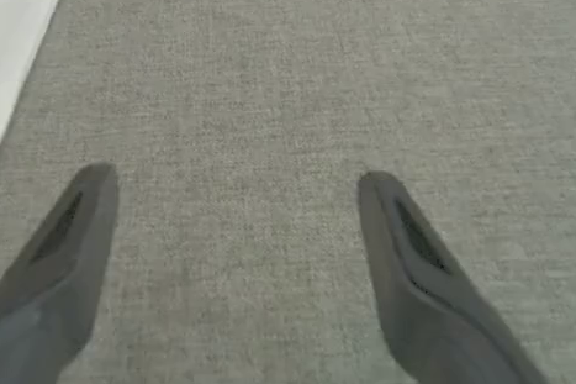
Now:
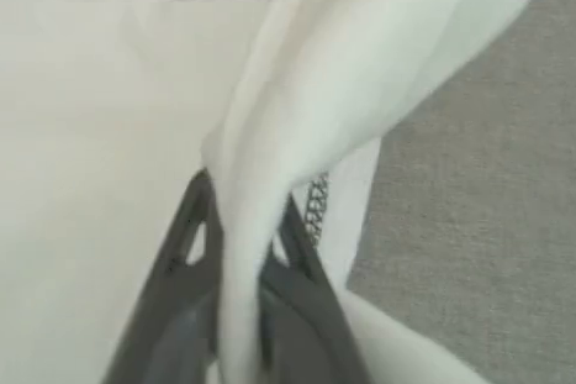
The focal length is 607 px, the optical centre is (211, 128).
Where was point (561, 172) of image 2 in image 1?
hidden
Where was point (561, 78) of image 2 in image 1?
[459, 181]
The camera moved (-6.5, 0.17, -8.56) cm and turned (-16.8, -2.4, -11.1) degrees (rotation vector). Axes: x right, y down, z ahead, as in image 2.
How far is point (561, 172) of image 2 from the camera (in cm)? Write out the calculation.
Match in image 1: hidden, so can't triangulate
Depth ≈ 20.0 cm
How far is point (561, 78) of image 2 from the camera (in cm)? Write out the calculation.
Match in image 1: (459, 181)
Lens distortion: small
Without the rotation = (459, 181) rotated by (16.8, 2.4, 11.1) degrees = (493, 53)
Disparity in x = 493 - 561 = -68 px
Pixels from centre = 493 - 211 = 282 px
Depth = (focal length · move right - pixels from centre · move ahead) / disparity = (607 · (-6.5) - 282 · (-8.56)) / (-68) = (-3945.5 - (-2413.92)) / (-68) = -1531.58 / (-68) = 22.5 cm
